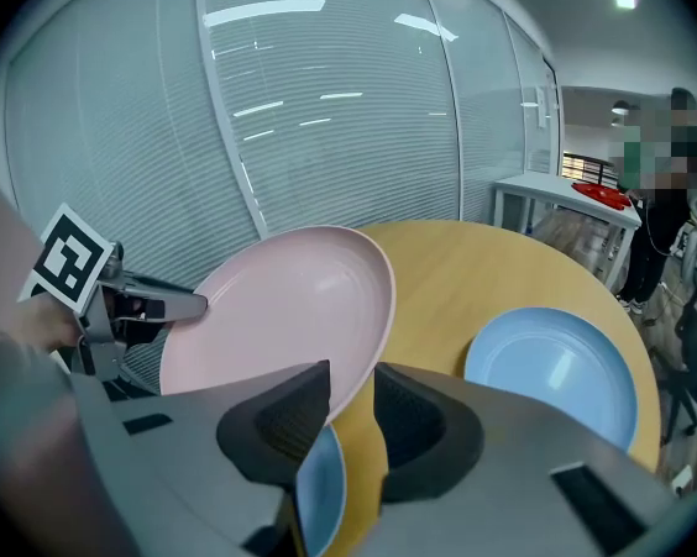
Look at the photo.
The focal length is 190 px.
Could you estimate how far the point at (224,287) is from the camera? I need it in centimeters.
20.0 centimeters
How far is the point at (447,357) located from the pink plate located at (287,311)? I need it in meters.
0.227 meters
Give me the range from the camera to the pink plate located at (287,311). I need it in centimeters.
16.8 centimeters
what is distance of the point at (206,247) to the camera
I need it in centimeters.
60.6 centimeters
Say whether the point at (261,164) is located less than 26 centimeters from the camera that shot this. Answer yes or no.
No
